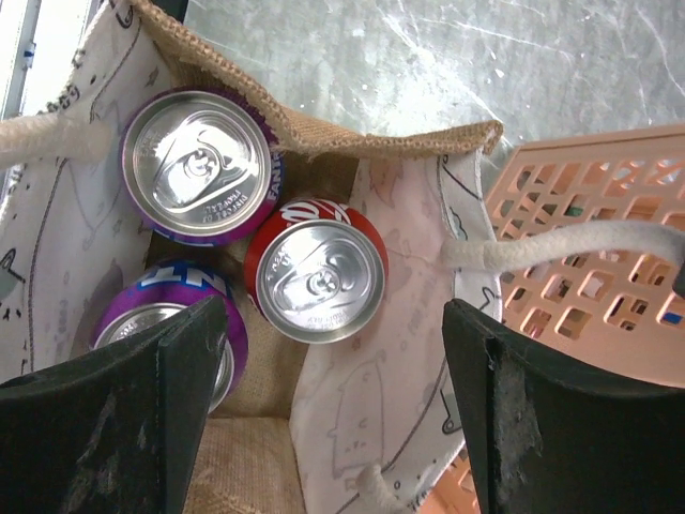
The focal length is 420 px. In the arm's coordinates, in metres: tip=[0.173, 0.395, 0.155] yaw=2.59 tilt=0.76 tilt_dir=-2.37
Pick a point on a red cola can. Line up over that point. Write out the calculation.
Red cola can: pixel (317, 256)
Where the gripper would land: (327, 284)
Offset right in the picture ≈ -0.004 m
Offset up in the picture ≈ 0.012 m
Picture right, in the arm's axes = (cos(yaw), sin(yaw)) = (cos(2.59), sin(2.59)) = (-0.852, 0.524)
Picture up, in the arm's axes = (-sin(yaw), cos(yaw)) = (-0.524, -0.852)
Move = offset right × picture right + offset up × picture up = -0.004 × (-0.852, 0.524) + 0.012 × (-0.524, -0.852) = (-0.003, -0.012) m
Goal = tip + move = (0.173, 0.395) + (-0.003, -0.012) = (0.170, 0.383) m
Length of the move = √((-0.003)² + (-0.012)²) = 0.012 m
Lined up before moving (within 0.02 m)? 0.012 < 0.02, so yes
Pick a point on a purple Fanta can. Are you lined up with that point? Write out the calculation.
Purple Fanta can: pixel (174, 284)
Where the gripper would land: (327, 284)
Offset right in the picture ≈ -0.061 m
Offset up in the picture ≈ 0.000 m
Picture right, in the arm's axes = (cos(yaw), sin(yaw)) = (cos(2.59), sin(2.59)) = (-0.852, 0.524)
Picture up, in the arm's axes = (-sin(yaw), cos(yaw)) = (-0.524, -0.852)
Move = offset right × picture right + offset up × picture up = -0.061 × (-0.852, 0.524) + 0.000 × (-0.524, -0.852) = (0.052, -0.032) m
Goal = tip + move = (0.173, 0.395) + (0.052, -0.032) = (0.225, 0.363) m
Length of the move = √(0.052² + (-0.032)²) = 0.061 m
Lined up (within 0.02 m)? 0.061 ≥ 0.02, so no
